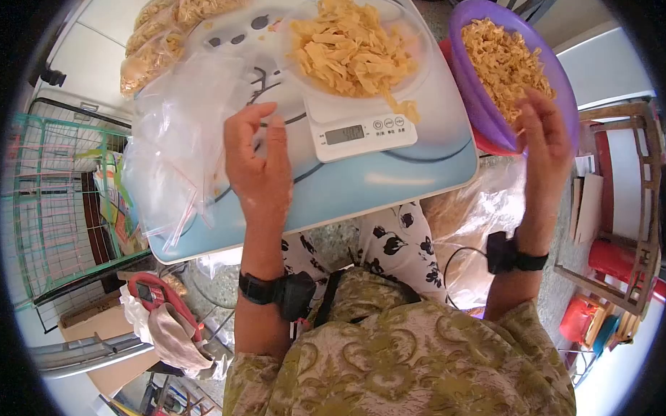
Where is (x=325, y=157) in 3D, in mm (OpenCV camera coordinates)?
(-9, -62, 268)

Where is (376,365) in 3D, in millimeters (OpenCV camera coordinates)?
(47, 173, 196)

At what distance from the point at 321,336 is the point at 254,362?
0.324 ft

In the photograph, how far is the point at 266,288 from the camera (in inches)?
9.74

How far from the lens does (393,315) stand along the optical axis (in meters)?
0.254

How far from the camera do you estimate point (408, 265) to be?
360mm

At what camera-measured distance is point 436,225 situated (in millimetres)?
455

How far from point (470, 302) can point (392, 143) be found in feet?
1.486

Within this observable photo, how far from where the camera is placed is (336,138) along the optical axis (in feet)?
0.876

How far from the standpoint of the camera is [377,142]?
0.269 m

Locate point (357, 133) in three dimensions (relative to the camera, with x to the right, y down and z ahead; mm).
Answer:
(31, -94, 270)

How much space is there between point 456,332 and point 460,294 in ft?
1.044

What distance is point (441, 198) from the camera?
444 mm

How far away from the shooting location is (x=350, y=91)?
8.11 inches

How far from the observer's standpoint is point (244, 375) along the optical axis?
204 millimetres
